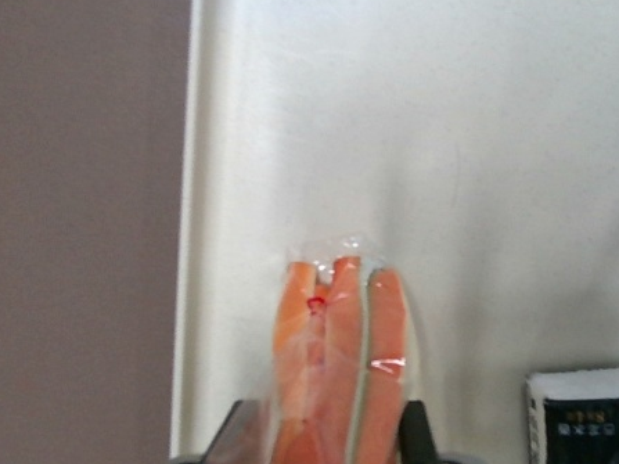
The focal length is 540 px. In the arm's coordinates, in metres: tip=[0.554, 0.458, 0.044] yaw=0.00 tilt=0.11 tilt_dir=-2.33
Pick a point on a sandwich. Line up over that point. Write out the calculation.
Sandwich: pixel (339, 351)
Where the gripper would land: (332, 423)
Offset right in the image ~ 0.001 m
Offset up in the image ~ 0.019 m
Image right, in the arm's axes = (cos(yaw), sin(yaw)) = (cos(0.00), sin(0.00)) = (1.000, 0.000)
Image up, in the arm's axes = (-sin(yaw), cos(yaw)) = (0.000, 1.000)
Move = offset right * image right + offset up * image up = 0.001 * (1.000, 0.000) + 0.019 * (0.000, 1.000) = (0.001, 0.019) m
New position = tip + move = (0.554, 0.458) + (0.001, 0.019) = (0.555, 0.477) m
Length of the move = sqrt(0.001**2 + 0.019**2) = 0.019 m
Lined up before moving (within 0.02 m)? 0.019 < 0.02, so yes
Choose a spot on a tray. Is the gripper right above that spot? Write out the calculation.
Tray: pixel (499, 117)
Where the gripper would land: (332, 423)
Offset right in the image ~ 0.053 m
Offset up in the image ~ 0.086 m
Image right, in the arm's axes = (cos(yaw), sin(yaw)) = (cos(0.00), sin(0.00)) = (1.000, 0.000)
Image up, in the arm's axes = (-sin(yaw), cos(yaw)) = (0.000, 1.000)
Move = offset right * image right + offset up * image up = 0.053 * (1.000, 0.000) + 0.086 * (0.000, 1.000) = (0.053, 0.086) m
New position = tip + move = (0.554, 0.458) + (0.053, 0.086) = (0.607, 0.544) m
Length of the move = sqrt(0.053**2 + 0.086**2) = 0.101 m
Lined up (within 0.02 m)? 0.101 >= 0.02, so no
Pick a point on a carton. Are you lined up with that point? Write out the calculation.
Carton: pixel (616, 453)
Where the gripper would land: (332, 423)
Offset right in the image ~ 0.090 m
Offset up in the image ~ -0.024 m
Image right, in the arm's axes = (cos(yaw), sin(yaw)) = (cos(0.00), sin(0.00)) = (1.000, 0.000)
Image up, in the arm's axes = (-sin(yaw), cos(yaw)) = (0.000, 1.000)
Move = offset right * image right + offset up * image up = 0.090 * (1.000, 0.000) + (-0.024) * (0.000, 1.000) = (0.090, -0.024) m
New position = tip + move = (0.554, 0.458) + (0.090, -0.024) = (0.644, 0.434) m
Length of the move = sqrt(0.090**2 + (-0.024)**2) = 0.093 m
Lined up (within 0.02 m)? 0.093 >= 0.02, so no
